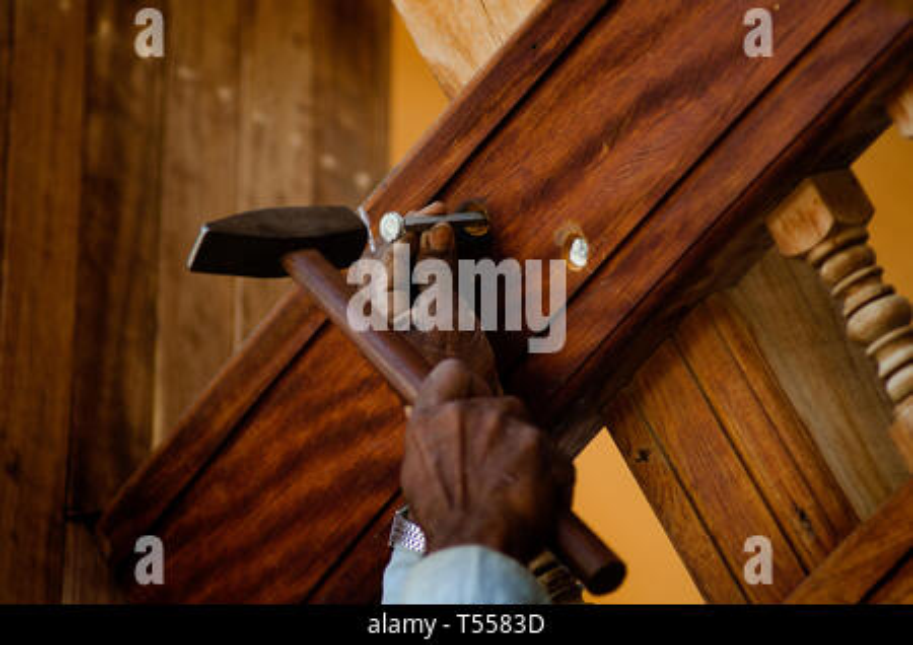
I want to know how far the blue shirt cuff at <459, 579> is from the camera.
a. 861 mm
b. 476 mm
a
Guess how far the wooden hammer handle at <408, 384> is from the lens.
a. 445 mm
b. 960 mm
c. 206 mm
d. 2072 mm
b
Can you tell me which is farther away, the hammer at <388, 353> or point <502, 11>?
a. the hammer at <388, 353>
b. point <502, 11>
b
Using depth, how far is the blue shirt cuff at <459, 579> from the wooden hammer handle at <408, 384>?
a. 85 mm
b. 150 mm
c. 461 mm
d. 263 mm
b
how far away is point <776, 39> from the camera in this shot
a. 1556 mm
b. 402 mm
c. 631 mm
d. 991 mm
d
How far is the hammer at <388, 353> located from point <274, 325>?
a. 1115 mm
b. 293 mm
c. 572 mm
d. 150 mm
d
